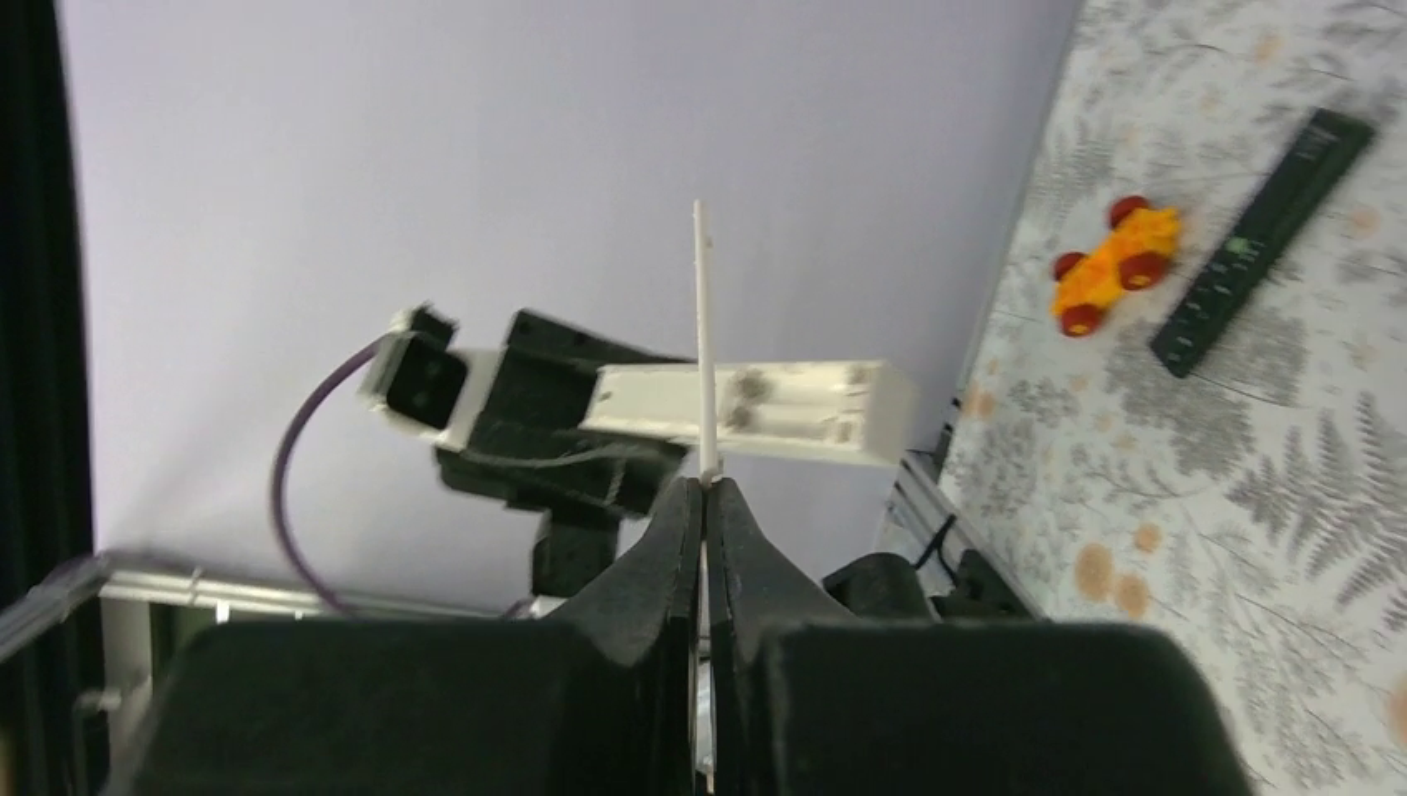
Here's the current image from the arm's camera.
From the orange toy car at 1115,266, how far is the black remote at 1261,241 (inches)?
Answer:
I'd say 4.0 in.
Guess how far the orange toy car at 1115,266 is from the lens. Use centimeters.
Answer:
It's about 48.0 cm away.
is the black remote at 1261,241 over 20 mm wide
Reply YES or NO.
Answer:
YES
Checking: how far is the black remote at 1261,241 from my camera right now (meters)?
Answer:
0.383 m from the camera.
